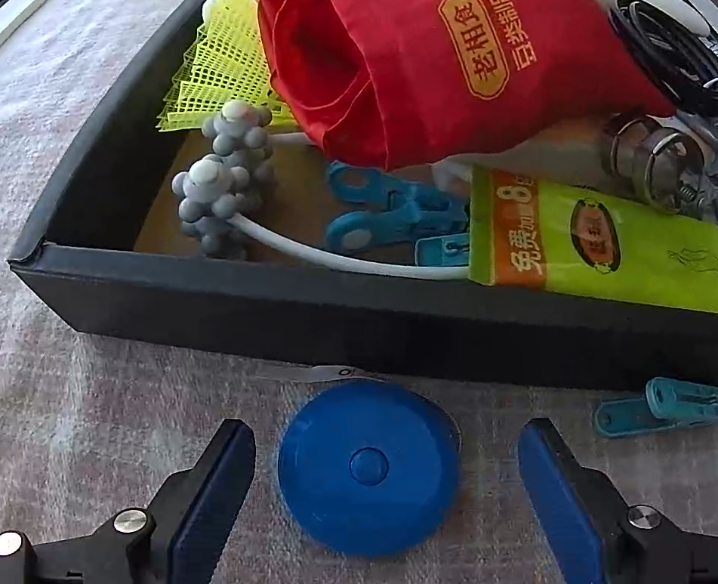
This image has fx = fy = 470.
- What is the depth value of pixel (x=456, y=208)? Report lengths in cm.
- ~16.0 cm
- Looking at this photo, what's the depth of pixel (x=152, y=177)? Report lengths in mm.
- ~169 mm
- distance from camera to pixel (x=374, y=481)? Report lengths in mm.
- ~116 mm
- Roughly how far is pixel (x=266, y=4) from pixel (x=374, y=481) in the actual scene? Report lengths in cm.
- ~14.7 cm
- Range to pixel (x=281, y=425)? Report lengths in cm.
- ~13.7 cm
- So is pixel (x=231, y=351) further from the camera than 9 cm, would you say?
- Yep
